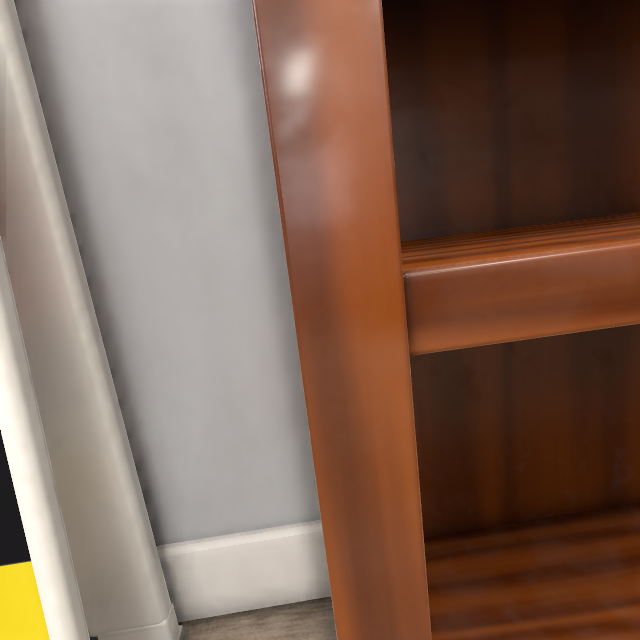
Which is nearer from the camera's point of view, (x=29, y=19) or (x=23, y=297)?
(x=23, y=297)

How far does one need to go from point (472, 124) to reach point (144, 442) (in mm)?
558

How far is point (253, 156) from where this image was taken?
0.49 metres

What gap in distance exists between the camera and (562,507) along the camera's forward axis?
0.57 meters

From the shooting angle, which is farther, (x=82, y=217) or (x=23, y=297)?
(x=82, y=217)

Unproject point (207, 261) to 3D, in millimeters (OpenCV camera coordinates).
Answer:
(-138, -72, 514)

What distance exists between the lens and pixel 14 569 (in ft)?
1.06

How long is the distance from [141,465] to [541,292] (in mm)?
539

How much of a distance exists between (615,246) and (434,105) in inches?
13.13

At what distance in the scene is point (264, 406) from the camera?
0.56 m

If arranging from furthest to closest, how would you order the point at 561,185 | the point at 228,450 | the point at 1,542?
the point at 228,450 → the point at 561,185 → the point at 1,542

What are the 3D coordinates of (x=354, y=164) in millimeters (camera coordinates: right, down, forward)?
(14, -64, 172)

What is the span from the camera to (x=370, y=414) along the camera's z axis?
0.19 m

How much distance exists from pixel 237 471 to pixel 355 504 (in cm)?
40.8

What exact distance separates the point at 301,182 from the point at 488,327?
108 millimetres

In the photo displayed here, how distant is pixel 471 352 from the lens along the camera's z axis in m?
0.52

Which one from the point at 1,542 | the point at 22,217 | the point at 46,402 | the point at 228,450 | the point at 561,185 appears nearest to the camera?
the point at 1,542

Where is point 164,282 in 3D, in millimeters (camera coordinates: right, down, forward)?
(-191, -46, 514)

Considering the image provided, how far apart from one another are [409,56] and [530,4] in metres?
0.14

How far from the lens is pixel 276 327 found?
0.54 meters

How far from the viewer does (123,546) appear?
19.50 inches

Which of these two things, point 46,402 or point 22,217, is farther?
point 46,402

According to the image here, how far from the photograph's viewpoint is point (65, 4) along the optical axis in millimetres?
449
